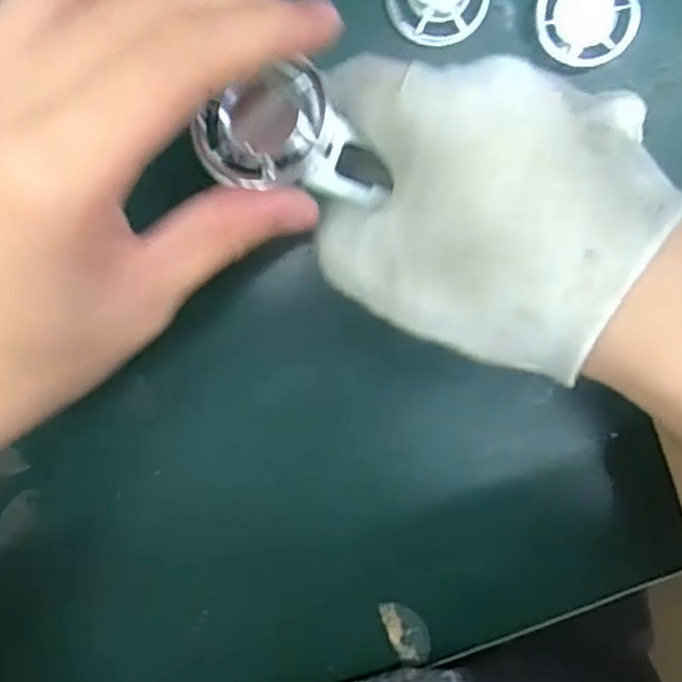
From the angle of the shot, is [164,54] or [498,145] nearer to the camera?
[164,54]

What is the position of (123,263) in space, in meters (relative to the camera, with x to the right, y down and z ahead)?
(-0.054, -0.019, 0.197)

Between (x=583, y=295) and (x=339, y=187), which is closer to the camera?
(x=583, y=295)

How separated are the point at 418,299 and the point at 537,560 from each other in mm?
163

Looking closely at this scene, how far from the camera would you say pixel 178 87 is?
17.5 cm

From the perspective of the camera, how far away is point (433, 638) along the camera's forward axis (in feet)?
1.14

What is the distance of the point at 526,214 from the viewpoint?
209 mm

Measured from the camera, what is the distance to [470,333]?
0.22 meters

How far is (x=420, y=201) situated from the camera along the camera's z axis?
218 mm

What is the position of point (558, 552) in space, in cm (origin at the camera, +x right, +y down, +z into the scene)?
(9.0, 8.8, 33.3)

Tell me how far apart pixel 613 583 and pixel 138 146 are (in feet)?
0.86

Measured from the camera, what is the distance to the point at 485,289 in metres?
0.22

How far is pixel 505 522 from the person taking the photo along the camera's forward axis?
1.095 ft

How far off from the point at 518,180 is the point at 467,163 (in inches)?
0.55

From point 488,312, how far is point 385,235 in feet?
0.12

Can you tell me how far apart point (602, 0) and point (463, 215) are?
0.499 ft

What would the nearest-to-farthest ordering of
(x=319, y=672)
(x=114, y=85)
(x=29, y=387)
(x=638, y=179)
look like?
(x=114, y=85) < (x=29, y=387) < (x=638, y=179) < (x=319, y=672)

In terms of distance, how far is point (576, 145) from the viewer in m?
0.21

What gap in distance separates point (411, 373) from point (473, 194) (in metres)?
0.14

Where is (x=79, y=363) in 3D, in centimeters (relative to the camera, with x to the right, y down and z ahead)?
(-6.6, 0.6, 20.1)

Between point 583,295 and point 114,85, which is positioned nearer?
point 114,85

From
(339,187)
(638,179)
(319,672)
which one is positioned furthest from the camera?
(319,672)

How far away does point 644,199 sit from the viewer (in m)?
0.22
